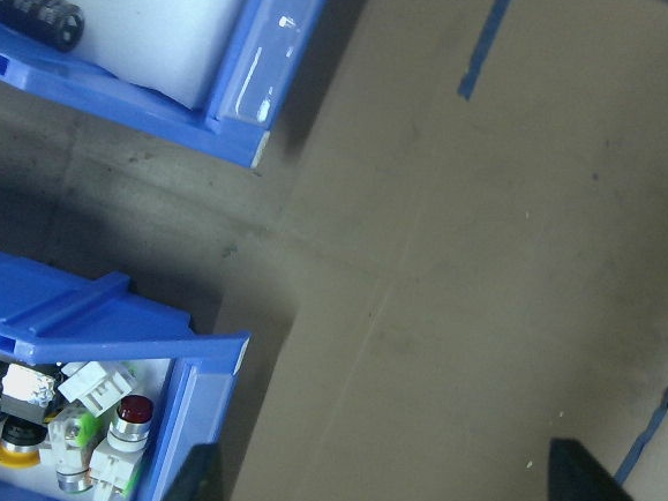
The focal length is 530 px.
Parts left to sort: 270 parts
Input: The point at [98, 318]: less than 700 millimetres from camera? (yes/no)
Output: yes
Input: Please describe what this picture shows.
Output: The picture shows two blue plastic bins containing small parts on the left side of a worn brownish surface, with strips of blue tape on the right and dark gripper tips at the bottom edge.
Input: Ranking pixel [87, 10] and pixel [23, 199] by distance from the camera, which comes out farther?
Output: pixel [23, 199]
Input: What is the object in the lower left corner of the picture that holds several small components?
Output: A blue plastic bin
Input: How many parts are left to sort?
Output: 270 parts
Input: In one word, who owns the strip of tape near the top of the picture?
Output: Unknown
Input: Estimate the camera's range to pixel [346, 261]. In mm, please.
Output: 399
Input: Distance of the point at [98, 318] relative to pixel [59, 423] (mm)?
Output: 91
